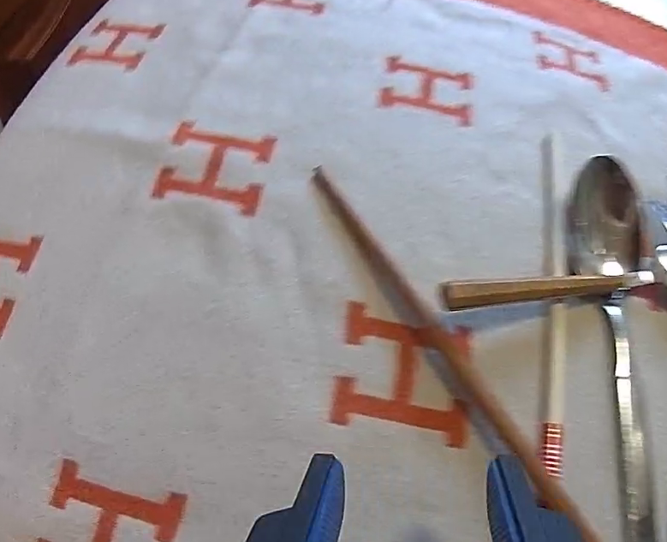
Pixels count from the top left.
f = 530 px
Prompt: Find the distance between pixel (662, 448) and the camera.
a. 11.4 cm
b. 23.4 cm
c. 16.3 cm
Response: c. 16.3 cm

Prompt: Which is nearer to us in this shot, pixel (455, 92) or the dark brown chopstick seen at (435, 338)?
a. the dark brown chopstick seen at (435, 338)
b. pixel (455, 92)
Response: a. the dark brown chopstick seen at (435, 338)

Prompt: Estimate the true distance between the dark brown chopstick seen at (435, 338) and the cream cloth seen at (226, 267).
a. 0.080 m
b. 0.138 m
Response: a. 0.080 m

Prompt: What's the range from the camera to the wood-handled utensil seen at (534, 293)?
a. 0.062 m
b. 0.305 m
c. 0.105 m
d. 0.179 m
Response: d. 0.179 m

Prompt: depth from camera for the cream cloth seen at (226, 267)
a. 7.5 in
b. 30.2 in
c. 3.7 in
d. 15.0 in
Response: a. 7.5 in

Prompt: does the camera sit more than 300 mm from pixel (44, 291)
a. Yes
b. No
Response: b. No

